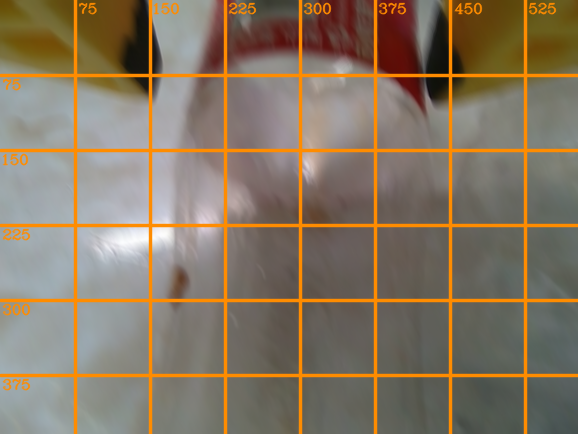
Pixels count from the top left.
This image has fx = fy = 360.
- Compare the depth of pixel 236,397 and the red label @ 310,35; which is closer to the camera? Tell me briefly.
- The red label @ 310,35, by the look of it.
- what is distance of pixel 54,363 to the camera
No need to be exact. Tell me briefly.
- Around 11 centimeters.
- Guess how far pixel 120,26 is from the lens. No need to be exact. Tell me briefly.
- Approximately 7 centimeters.
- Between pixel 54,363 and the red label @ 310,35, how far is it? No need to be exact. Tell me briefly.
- approx 12 centimeters
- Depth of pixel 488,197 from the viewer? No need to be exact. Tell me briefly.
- Maybe 12 centimeters.
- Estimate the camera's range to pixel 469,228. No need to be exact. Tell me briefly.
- About 11 centimeters from the camera.
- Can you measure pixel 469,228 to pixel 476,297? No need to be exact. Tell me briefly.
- That's roughly 2 centimeters.
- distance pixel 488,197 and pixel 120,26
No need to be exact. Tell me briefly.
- roughly 11 centimeters
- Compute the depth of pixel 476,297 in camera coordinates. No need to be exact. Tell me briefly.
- Roughly 10 centimeters from the viewpoint.
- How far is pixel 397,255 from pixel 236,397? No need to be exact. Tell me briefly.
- Around 6 centimeters, point to point.
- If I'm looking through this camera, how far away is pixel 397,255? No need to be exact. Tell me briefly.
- 11 centimeters or so.
